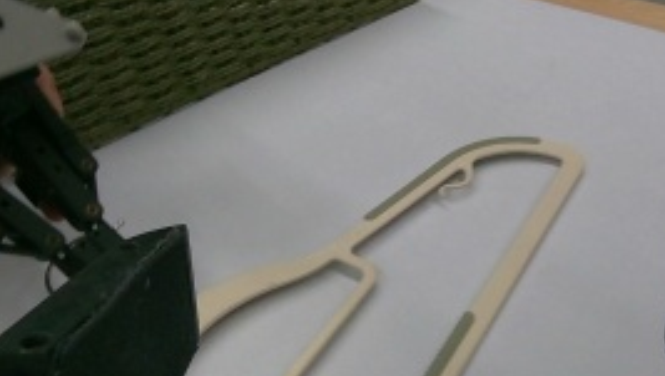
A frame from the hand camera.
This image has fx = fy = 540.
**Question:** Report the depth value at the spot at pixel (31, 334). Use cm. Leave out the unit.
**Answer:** 6.3

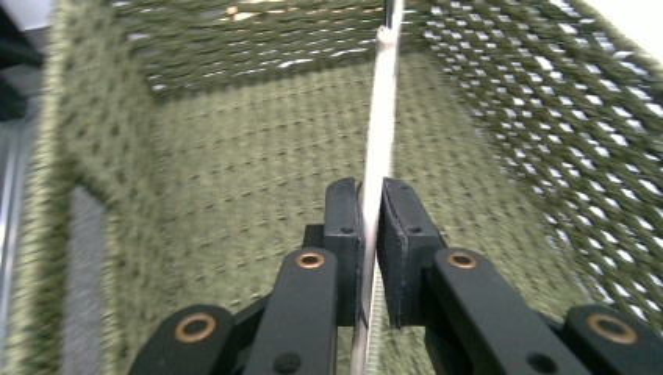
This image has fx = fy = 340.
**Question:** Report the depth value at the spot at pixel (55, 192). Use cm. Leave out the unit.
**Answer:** 11.5

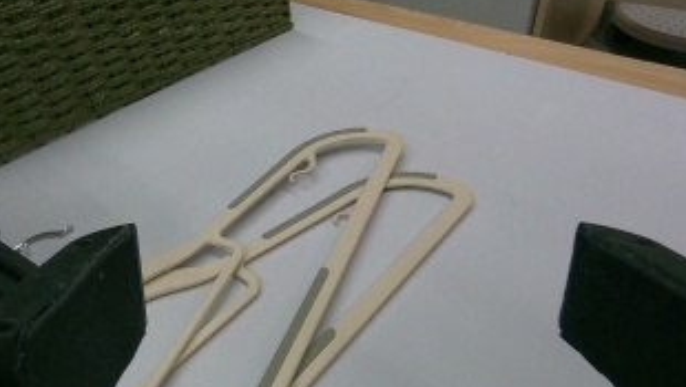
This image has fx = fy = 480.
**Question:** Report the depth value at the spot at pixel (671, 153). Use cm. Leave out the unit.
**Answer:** 33.0

